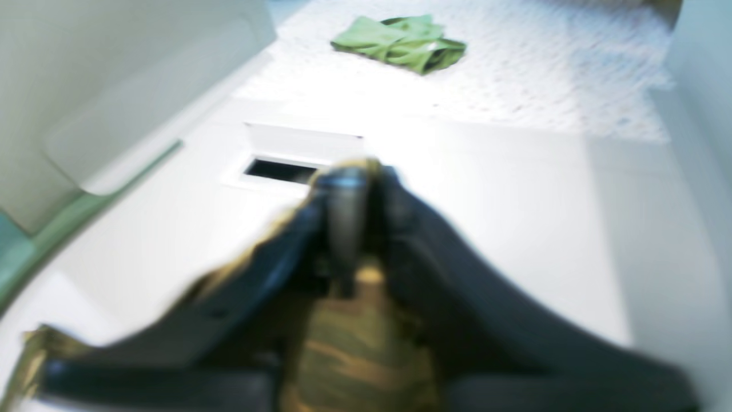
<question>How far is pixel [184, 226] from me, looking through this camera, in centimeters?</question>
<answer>42.7 cm</answer>
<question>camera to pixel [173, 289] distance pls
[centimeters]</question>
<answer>36.2 cm</answer>
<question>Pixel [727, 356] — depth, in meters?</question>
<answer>0.254 m</answer>
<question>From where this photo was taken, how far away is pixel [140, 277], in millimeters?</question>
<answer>379 mm</answer>
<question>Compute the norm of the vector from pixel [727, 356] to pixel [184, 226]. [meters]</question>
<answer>0.584 m</answer>
